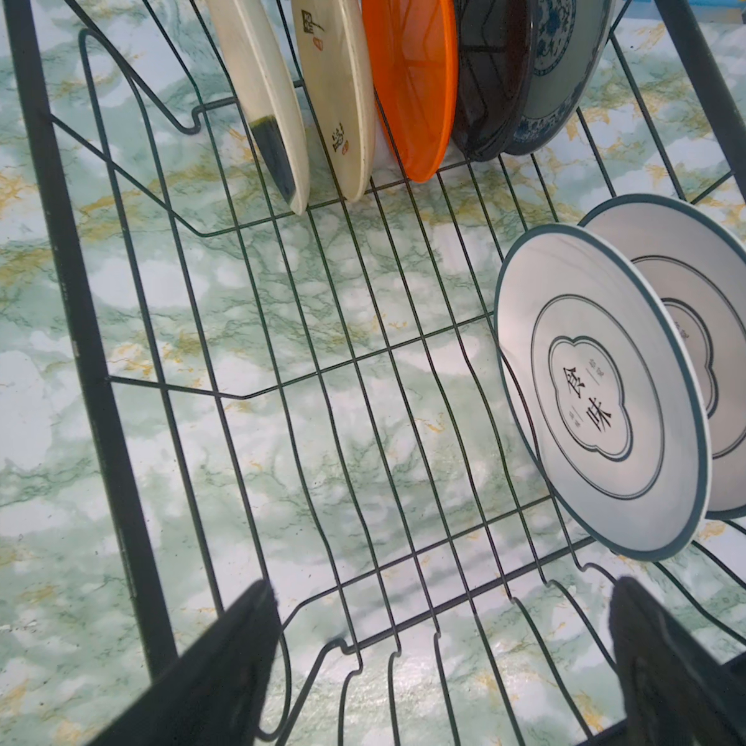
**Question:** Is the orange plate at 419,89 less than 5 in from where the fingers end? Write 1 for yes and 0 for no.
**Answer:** 0

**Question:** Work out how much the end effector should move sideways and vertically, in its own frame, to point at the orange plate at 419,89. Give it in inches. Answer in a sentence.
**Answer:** It's 0.5 in to the left and 4.6 in up in the gripper's frame.

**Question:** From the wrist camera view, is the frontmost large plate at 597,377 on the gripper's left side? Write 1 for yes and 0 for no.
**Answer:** 0

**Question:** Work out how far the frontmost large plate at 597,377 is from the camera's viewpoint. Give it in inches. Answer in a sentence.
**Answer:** Along the camera's viewing axis, the frontmost large plate at 597,377 is 8.8 in out.

